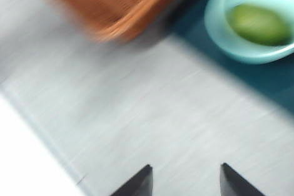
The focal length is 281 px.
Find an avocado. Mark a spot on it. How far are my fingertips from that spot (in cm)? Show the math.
Where the fingertips would meet: pixel (187, 173), depth: about 12.3 cm
Avocado: pixel (259, 24), depth: about 33.3 cm
Ahead = object depth - fingertip depth = 33.3 - 12.3 = 21.0 cm
Right of the fingertips: about 8.6 cm
Down from the fingertips: about -12.6 cm
Straight-line distance = sqrt(ahead^2 + right^2 + down^2) = sqrt(21.0^2 + 8.6^2 + (-12.6)^2) = 26.0 cm
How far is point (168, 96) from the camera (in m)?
0.382
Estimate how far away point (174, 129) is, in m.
0.363
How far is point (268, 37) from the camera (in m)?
0.333
